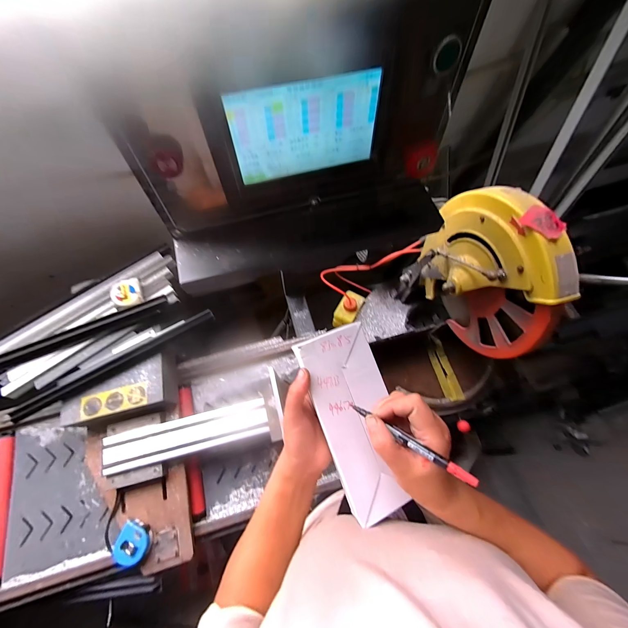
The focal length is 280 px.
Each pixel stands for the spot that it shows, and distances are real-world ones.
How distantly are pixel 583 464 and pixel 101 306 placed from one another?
2.02 m

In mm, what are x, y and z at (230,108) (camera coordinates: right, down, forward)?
(-77, -189, 258)

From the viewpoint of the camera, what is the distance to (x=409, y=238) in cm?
71.3

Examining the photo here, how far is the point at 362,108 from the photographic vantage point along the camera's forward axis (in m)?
0.29

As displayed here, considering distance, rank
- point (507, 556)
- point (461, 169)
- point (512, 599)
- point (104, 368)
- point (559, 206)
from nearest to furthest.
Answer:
point (512, 599)
point (507, 556)
point (104, 368)
point (559, 206)
point (461, 169)

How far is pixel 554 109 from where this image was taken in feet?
2.39

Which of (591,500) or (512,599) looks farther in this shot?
(591,500)

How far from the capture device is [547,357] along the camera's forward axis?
1.28 meters

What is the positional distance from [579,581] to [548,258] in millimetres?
372

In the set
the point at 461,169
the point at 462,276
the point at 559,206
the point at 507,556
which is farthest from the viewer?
the point at 461,169

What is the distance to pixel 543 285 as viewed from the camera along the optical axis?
1.332ft

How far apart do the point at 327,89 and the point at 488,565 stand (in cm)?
47.4

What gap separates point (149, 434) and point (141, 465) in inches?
2.47

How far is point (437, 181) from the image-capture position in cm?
98.1

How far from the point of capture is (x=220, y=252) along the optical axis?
0.35 m

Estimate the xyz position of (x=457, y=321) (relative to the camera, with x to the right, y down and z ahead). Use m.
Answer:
(0.338, 0.018, 0.658)

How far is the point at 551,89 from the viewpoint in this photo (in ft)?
2.46

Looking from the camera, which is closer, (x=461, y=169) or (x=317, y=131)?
(x=317, y=131)

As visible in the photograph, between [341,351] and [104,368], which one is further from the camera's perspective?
[104,368]

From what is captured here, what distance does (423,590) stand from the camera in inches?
9.17

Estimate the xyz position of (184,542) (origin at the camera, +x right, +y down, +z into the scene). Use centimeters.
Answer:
(-27.7, 48.8, 59.8)

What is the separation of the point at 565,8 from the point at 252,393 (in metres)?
1.20

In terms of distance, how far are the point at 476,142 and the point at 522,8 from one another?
0.934 feet
